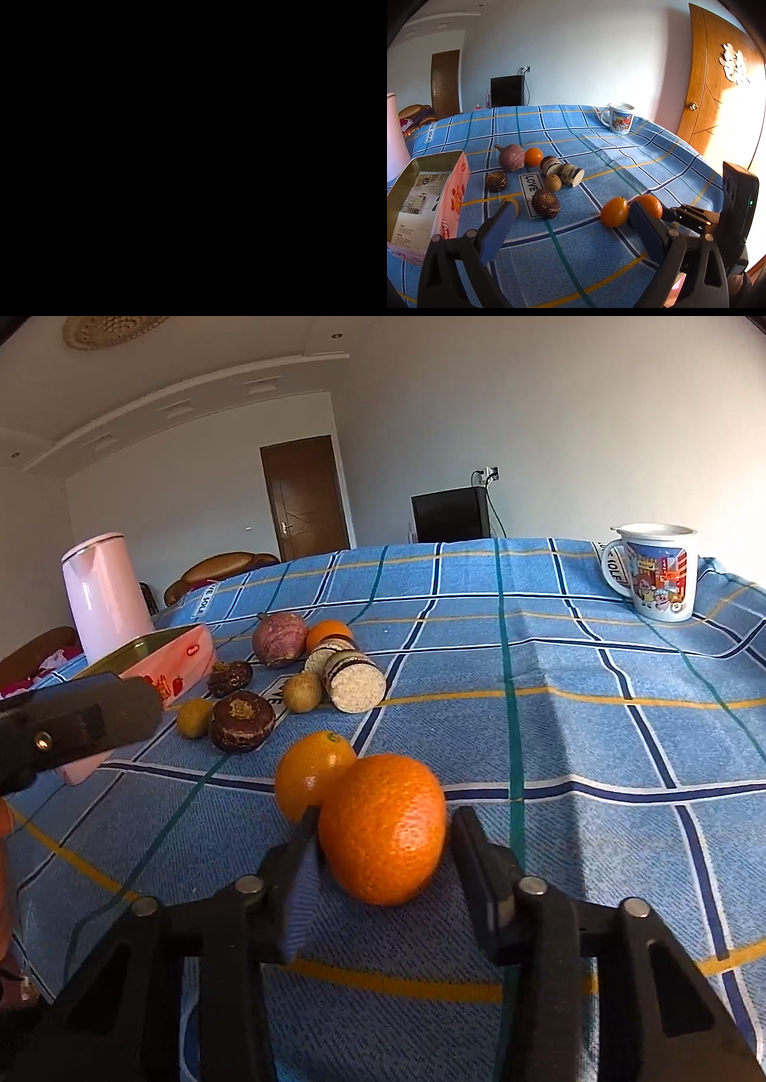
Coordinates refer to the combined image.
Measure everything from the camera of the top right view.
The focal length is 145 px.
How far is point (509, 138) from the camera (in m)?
0.357
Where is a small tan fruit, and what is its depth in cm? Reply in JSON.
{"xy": [553, 183], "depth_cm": 20.7}
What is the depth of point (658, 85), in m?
0.858
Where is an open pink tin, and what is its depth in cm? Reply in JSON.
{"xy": [455, 201], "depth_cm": 14.4}
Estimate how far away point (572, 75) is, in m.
1.219
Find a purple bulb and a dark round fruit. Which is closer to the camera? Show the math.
Purple bulb: at (511, 157), depth ≈ 22.1 cm
Dark round fruit: at (545, 203), depth ≈ 16.4 cm
Comparison: 16.4 < 22.1
Answer: dark round fruit
